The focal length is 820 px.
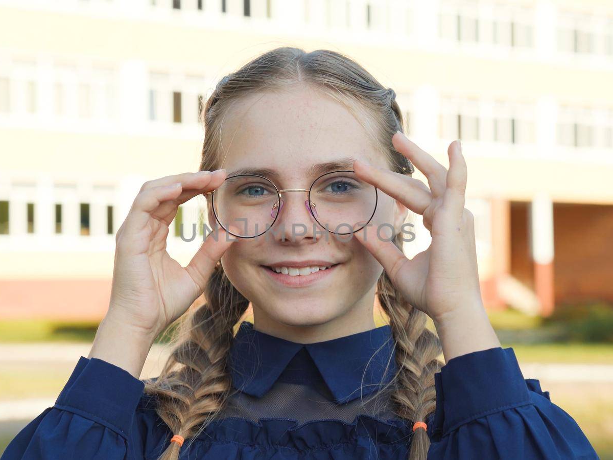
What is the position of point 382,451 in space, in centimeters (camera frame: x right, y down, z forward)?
(20, 57, 211)

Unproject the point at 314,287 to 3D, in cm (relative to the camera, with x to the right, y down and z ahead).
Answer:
(2, 15, 213)

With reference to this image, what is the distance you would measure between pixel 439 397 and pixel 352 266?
44 centimetres

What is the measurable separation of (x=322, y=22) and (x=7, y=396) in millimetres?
14055

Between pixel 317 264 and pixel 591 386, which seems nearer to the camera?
pixel 317 264

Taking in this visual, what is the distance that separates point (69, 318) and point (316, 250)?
16122mm

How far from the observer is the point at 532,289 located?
78.2 ft

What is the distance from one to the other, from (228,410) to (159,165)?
17.1 meters

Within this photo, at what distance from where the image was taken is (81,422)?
1938 mm

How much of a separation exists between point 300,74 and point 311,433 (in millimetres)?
983

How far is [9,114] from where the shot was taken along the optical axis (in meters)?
17.7

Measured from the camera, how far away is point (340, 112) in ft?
7.27

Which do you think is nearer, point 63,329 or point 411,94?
point 63,329

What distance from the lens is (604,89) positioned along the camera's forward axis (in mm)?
23333

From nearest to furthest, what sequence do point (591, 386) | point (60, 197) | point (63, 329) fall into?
point (591, 386) < point (63, 329) < point (60, 197)

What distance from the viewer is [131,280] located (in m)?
2.11

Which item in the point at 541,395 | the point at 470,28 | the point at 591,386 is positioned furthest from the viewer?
the point at 470,28

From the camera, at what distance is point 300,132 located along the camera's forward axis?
2.14 metres

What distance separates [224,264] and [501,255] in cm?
2048

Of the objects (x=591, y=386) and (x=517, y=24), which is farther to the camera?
(x=517, y=24)

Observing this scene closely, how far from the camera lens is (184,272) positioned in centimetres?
226

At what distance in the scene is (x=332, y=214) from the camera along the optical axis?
2.17 meters

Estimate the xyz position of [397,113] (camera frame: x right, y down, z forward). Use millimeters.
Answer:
(283, -365, 2553)
